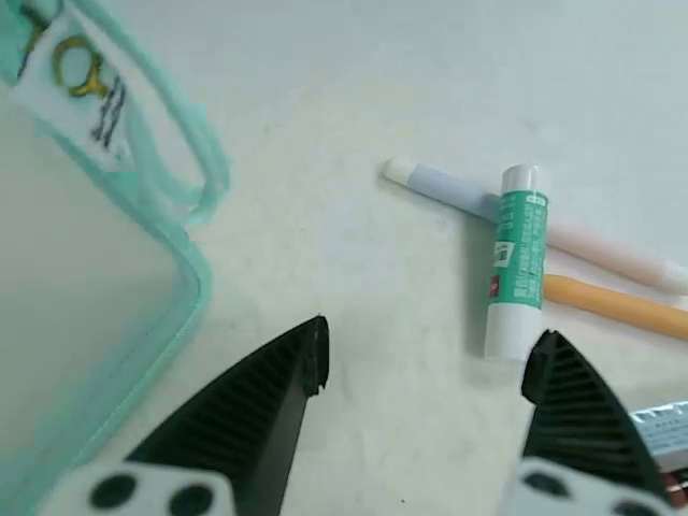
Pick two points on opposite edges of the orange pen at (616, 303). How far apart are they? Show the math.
Real span ≈ 1.1 cm
Edge pixels: (612, 318), (620, 292)
Span in the image = √((620 - 612)² + (318 - 292)²) = 27 px
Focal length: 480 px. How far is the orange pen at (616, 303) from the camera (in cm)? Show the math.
Depth = focal length · real span / span in the image = 480 · 1.1 / 27 = 19.6 cm
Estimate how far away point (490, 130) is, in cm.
26.3
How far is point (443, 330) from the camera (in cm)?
21.0
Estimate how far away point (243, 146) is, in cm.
26.1
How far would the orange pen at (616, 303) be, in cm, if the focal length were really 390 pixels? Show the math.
Depth = focal length · real span / span in the image = 390 · 1.1 / 27 = 15.9 cm
